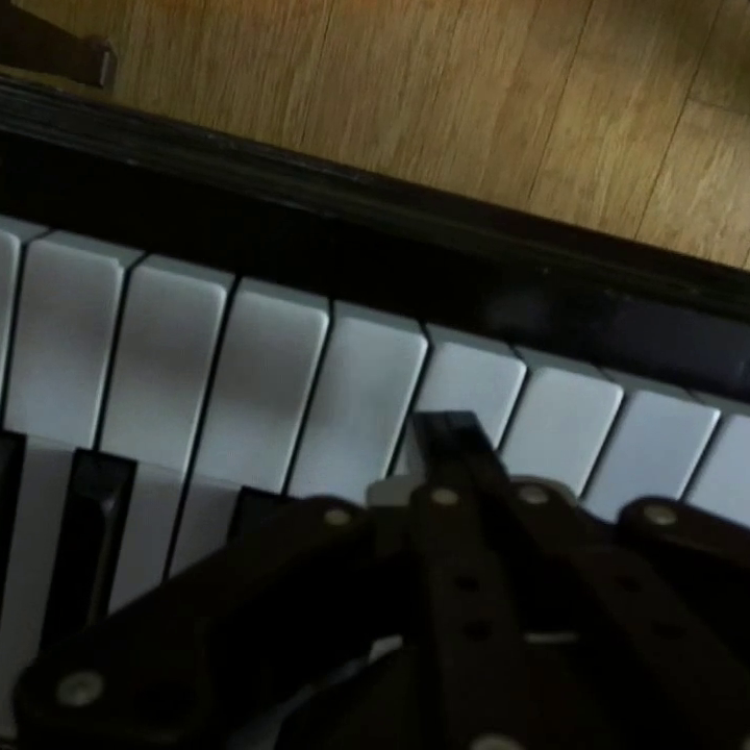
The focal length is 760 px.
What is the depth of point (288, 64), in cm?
84.8
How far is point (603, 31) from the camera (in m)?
0.833
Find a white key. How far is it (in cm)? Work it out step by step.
Pixel: (277, 316)
Edges: (204, 425), (294, 447)
Size in pixels = sqrt((294 - 204)^2 + (447 - 425)^2) = 93 px
True size: about 2.2 cm
Depth = focal length * true size / size in pixels = 760 * 2.2 / 93 = 18.0 cm
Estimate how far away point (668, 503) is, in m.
0.121
